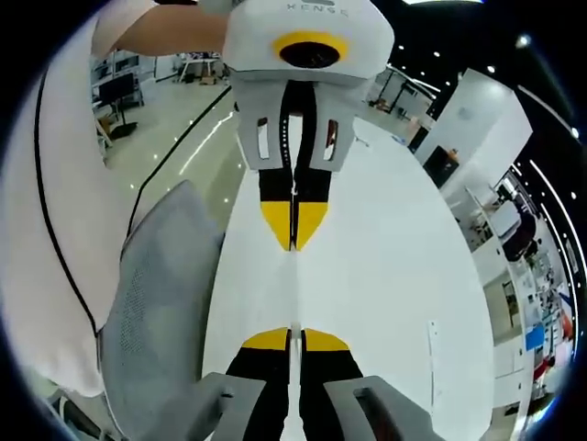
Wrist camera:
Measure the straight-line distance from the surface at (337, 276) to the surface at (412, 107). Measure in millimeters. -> ~5981 millimeters
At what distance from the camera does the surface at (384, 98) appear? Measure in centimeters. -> 414 centimeters or so.
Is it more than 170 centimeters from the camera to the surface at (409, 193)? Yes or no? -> no
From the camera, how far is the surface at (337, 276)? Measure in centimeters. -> About 44 centimeters.
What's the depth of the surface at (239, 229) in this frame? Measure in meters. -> That's 0.44 meters.
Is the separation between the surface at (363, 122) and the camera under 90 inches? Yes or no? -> yes
